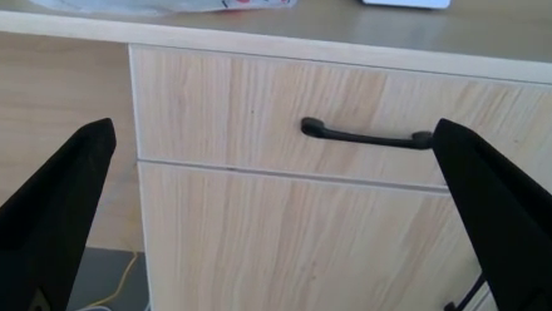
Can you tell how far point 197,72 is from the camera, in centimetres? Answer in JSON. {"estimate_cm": 36.2}
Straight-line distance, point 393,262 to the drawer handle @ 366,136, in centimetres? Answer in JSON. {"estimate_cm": 22.0}
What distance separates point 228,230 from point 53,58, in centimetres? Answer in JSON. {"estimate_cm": 62.3}
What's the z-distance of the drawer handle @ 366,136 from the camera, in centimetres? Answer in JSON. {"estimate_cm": 39.4}
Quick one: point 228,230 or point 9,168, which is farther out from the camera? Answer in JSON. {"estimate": "point 9,168"}
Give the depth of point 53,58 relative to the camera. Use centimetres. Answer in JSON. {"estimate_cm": 84.4}
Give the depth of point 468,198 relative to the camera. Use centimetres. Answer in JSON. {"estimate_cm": 11.4}
